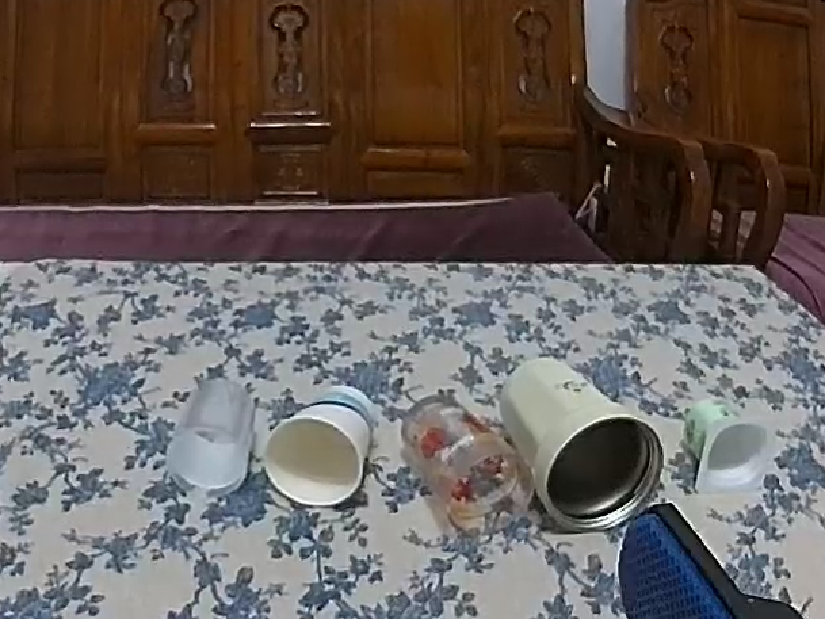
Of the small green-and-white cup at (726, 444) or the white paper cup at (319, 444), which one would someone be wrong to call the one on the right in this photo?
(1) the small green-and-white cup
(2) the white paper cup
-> 2
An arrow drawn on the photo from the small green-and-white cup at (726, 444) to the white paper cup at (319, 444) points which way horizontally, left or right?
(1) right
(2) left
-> 2
